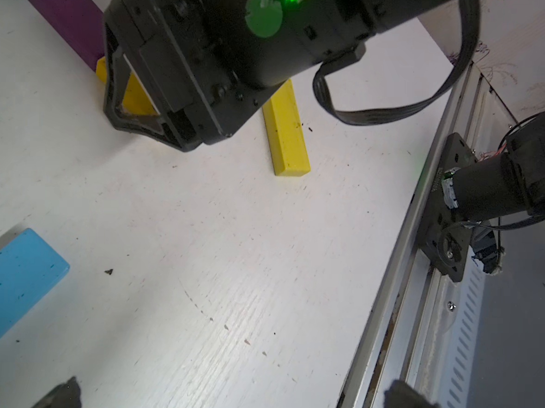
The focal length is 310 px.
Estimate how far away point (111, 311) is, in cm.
18.1
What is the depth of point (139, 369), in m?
0.18
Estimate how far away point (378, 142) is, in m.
0.35
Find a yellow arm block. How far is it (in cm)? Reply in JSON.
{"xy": [290, 161], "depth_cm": 25.8}
